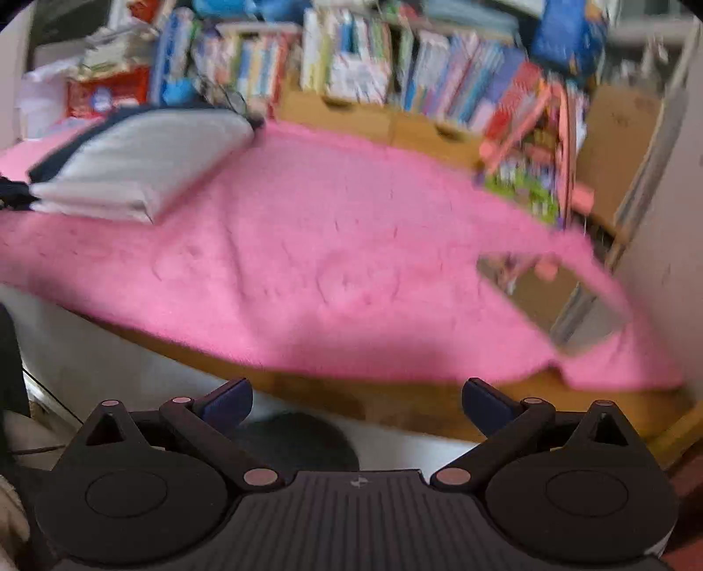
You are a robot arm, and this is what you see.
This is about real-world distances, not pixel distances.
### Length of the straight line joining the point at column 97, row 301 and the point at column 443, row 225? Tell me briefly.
Roughly 323 millimetres.

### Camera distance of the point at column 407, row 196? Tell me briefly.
Somewhere near 391 millimetres.

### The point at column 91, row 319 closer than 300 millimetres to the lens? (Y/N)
Y

